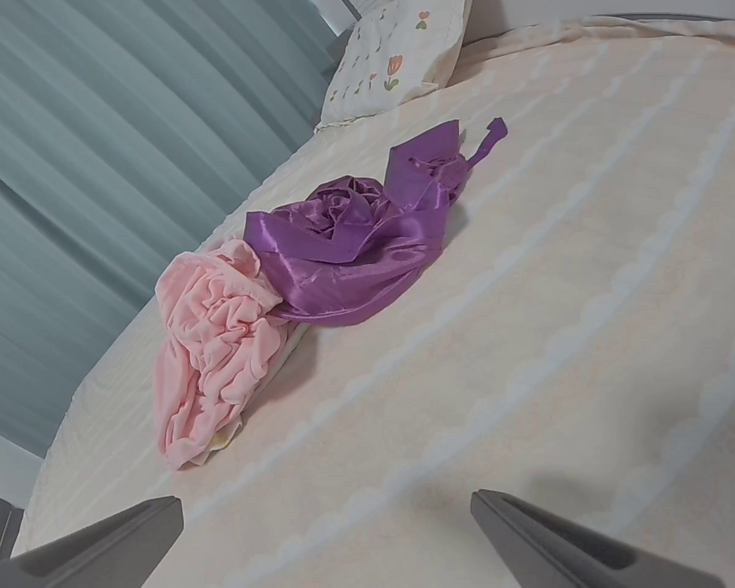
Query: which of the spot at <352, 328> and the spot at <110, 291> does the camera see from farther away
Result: The spot at <110, 291>.
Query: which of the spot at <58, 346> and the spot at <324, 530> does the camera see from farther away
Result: The spot at <58, 346>.
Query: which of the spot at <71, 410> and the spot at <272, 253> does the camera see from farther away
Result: The spot at <71, 410>.
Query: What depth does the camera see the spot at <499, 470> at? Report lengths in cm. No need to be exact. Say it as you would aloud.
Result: Thirteen centimetres.
